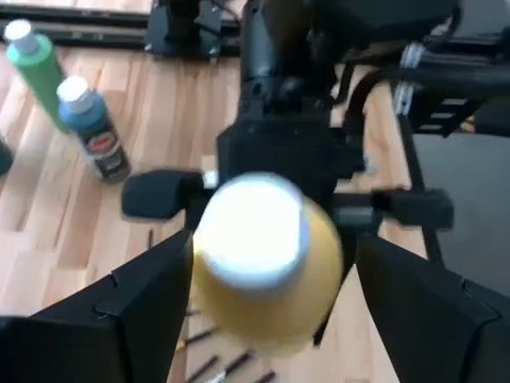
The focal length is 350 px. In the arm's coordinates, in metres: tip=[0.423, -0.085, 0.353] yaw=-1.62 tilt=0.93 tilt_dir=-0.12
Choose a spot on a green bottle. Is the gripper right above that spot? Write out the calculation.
Green bottle: at (32, 54)
Where the gripper would land: (227, 370)
Gap right in the image ≈ -0.244 m
Gap up in the image ≈ 0.306 m
Image right, in the arm's axes = (cos(yaw), sin(yaw)) = (cos(-1.62), sin(-1.62)) = (-0.049, -0.999)
Image up, in the arm's axes = (-sin(yaw), cos(yaw)) = (0.999, -0.049)
Move = gap right × image right + gap up × image up = -0.244 × (-0.049, -0.999) + 0.306 × (0.999, -0.049) = (0.318, 0.229) m
Goal = tip + move = (0.423, -0.085) + (0.318, 0.229) = (0.741, 0.144) m
Length of the move = √(0.318² + 0.229²) = 0.392 m
Lined up (within 0.02 m)? 0.392 ≥ 0.02, so no
